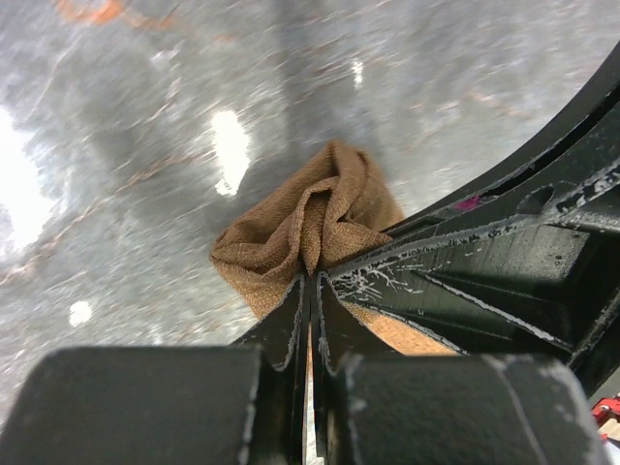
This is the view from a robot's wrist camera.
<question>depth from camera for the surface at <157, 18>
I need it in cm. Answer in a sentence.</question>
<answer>Along the camera's viewing axis, the surface at <157, 18> is 12.2 centimetres out.</answer>
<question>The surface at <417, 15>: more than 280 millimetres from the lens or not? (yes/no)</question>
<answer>no</answer>
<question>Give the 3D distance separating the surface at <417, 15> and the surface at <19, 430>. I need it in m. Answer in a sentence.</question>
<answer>The straight-line distance between the surface at <417, 15> and the surface at <19, 430> is 0.185 metres.</answer>
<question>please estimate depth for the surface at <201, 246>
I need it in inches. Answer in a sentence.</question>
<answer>The range from the camera to the surface at <201, 246> is 6.1 inches.</answer>
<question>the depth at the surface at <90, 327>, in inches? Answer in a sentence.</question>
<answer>From where the picture was taken, the surface at <90, 327> is about 5.7 inches away.</answer>
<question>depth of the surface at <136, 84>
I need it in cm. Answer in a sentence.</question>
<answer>The range from the camera to the surface at <136, 84> is 12.5 centimetres.</answer>
